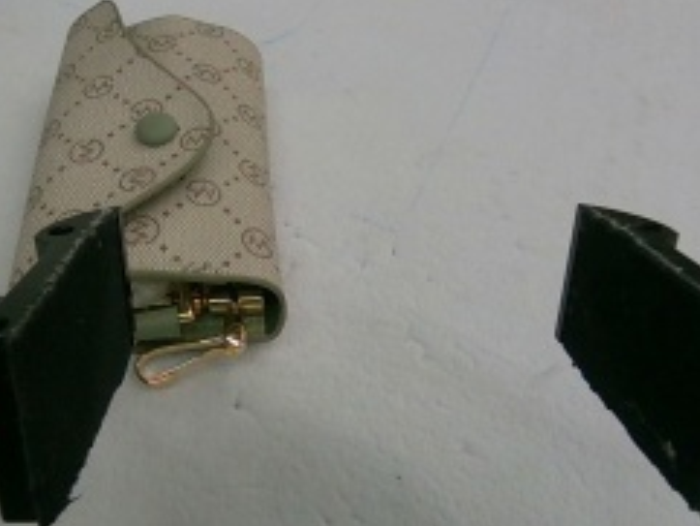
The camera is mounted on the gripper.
(1) How far is point column 460, row 193 from the key pouch seen at column 161, row 178? Answer in inches.
Solution: 3.9 in
(2) What depth does the camera see point column 445, row 370 at? Answer in inches.
Solution: 6.3 in
(3) What's the depth of the key pouch seen at column 161, row 178 in this frame? Answer in inches.
Solution: 5.6 in
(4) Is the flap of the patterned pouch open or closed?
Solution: Closed
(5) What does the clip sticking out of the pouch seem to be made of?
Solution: Gold-coloured metal
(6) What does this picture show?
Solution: A beige patterned key pouch with green trim and a gold-coloured clip lies on a white surface, with two dark gripper fingers at the sides of the view.
(7) Find the depth of point column 498, row 68. Answer in inches.
Solution: 9.9 in
